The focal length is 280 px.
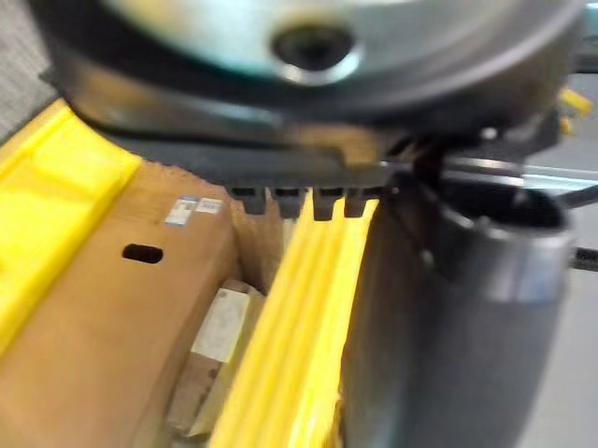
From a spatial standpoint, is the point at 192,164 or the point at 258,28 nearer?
the point at 258,28

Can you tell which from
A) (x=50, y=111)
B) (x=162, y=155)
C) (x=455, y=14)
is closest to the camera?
(x=455, y=14)

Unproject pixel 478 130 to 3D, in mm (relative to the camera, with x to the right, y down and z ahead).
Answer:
(30, -20, 50)

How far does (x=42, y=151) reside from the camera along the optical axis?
1.533ft

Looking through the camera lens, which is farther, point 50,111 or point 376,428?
point 50,111

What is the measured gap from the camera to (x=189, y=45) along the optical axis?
0.135ft

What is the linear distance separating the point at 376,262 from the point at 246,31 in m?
0.050

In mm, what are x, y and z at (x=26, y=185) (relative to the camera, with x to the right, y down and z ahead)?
(-469, -90, 453)

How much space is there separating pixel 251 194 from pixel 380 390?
7.5 cm

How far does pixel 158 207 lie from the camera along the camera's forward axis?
530 mm

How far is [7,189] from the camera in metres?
0.431

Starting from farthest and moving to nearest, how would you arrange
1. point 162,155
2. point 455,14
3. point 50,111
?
point 50,111 → point 162,155 → point 455,14

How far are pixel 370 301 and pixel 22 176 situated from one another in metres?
0.627

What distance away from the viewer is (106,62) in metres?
0.042

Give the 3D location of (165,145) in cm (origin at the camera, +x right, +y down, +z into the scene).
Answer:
(-2.9, -1.9, 5.6)

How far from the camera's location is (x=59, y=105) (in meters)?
0.484

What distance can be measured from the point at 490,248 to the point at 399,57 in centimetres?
3.2

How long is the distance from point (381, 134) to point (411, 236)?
0.064 ft

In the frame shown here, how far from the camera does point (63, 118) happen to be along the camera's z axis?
48.5 cm

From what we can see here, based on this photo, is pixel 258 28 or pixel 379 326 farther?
pixel 379 326

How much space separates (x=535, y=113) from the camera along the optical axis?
0.161 ft

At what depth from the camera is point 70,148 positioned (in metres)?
0.504

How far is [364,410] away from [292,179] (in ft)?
0.202
